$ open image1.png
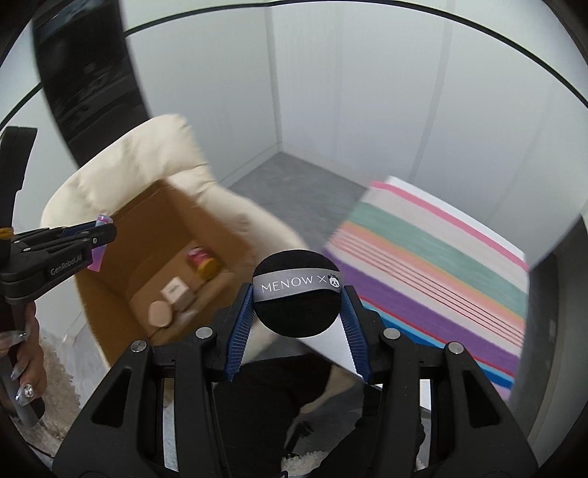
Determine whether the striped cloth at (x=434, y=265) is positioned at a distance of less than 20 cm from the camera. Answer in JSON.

{"result": false}

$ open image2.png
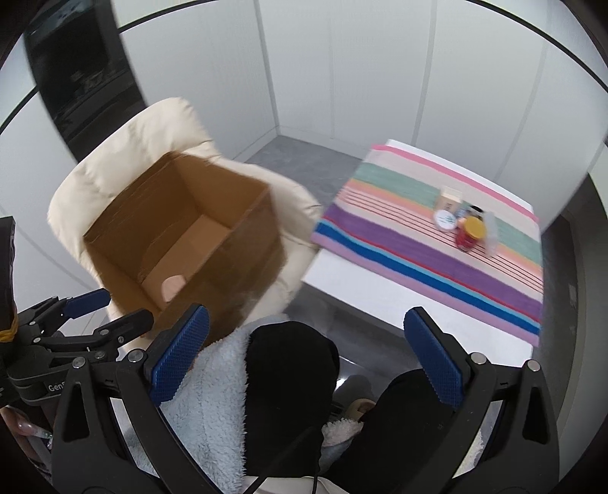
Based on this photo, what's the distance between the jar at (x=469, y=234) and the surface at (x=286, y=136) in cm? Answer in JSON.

{"result_cm": 138.9}

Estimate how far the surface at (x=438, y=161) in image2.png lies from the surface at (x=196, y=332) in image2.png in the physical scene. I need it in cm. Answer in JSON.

{"result_cm": 72.9}

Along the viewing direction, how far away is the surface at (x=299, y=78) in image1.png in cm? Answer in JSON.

{"result_cm": 101.0}

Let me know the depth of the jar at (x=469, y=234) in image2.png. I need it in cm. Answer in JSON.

{"result_cm": 38.4}

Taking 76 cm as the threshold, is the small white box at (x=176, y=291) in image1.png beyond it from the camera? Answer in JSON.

{"result": false}

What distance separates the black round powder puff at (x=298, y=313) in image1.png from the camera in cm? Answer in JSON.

{"result_cm": 11.8}

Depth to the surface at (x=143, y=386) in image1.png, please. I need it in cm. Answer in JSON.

{"result_cm": 4.8}

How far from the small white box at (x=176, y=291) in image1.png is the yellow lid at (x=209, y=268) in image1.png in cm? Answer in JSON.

{"result_cm": 9.0}

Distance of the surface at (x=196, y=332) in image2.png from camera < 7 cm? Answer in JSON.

{"result": false}

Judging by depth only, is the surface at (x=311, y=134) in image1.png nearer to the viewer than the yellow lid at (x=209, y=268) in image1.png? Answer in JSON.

{"result": false}

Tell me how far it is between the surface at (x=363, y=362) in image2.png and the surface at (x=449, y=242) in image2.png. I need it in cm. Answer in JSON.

{"result_cm": 54.3}

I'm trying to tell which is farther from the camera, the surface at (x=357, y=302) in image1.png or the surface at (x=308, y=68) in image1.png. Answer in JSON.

{"result": "surface at (x=308, y=68) in image1.png"}

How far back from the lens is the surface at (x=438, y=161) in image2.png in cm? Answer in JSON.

{"result_cm": 59.2}

